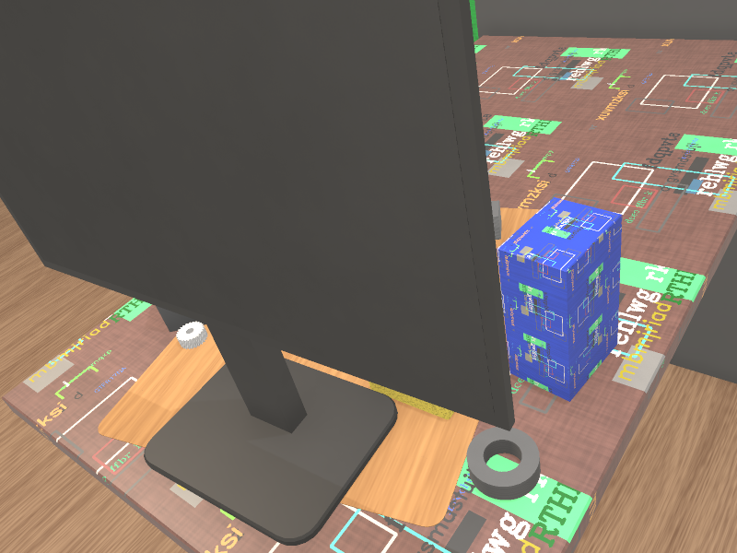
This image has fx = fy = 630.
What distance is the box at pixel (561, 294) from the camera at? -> About 51.0cm
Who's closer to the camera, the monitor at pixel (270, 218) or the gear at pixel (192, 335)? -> The monitor
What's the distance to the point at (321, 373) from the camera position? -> About 66.5cm
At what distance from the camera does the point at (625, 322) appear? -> About 64.7cm
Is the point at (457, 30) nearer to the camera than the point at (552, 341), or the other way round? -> The point at (457, 30)
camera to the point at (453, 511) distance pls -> About 52.2cm
